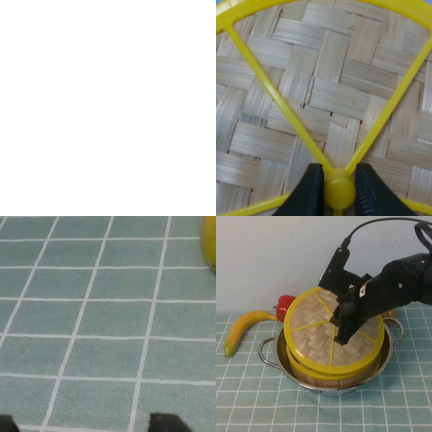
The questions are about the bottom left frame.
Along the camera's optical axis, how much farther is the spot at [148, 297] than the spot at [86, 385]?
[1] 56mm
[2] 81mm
[1]
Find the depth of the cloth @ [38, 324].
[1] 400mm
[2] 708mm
[1]
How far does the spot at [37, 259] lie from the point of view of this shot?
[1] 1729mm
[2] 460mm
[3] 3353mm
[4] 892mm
[2]
